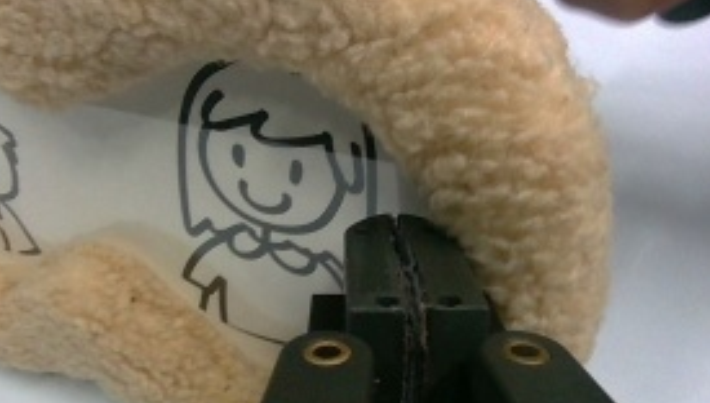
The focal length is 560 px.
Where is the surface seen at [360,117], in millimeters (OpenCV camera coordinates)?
(1, -12, 83)

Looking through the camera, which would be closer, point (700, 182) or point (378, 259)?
point (378, 259)

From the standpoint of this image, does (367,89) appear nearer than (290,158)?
Yes

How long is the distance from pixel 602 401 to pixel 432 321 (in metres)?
0.02

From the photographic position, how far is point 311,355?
7.2 cm

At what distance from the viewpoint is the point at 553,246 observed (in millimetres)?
83

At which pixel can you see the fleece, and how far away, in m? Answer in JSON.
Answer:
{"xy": [414, 52], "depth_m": 0.074}

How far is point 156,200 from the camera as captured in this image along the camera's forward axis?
0.417 ft

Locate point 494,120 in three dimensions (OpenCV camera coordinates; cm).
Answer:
(1.9, -1.1, 7.6)

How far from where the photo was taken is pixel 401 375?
0.08 m

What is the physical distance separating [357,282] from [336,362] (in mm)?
16

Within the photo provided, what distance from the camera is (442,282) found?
0.261 ft

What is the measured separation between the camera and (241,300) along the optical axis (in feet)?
0.41

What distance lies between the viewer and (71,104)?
0.11 m

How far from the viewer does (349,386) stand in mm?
65

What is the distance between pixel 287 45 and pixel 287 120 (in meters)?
0.03

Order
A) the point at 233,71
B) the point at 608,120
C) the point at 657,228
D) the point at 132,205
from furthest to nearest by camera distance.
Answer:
the point at 608,120 > the point at 657,228 > the point at 132,205 > the point at 233,71

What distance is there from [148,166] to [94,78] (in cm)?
2.3
